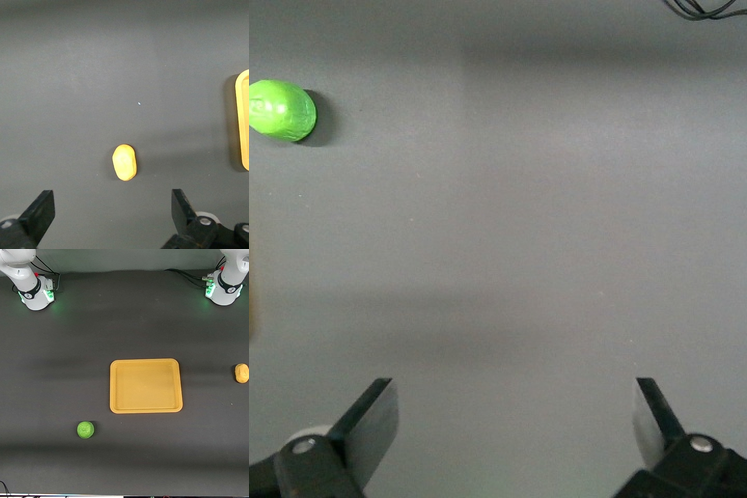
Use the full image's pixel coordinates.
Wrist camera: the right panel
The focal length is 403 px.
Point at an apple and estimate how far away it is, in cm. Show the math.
Position in the image: (277, 109)
Opposite edges: (270, 136), (287, 82)
Apparent size = √((287 - 270)² + (136 - 82)²) = 57 px
Physical size ≈ 7.0 cm
Depth = focal length × physical size / apparent size = 403 × 7.0 / 57 = 49.5 cm
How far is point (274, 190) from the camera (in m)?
0.568
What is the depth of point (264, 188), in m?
0.568
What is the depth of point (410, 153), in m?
0.556
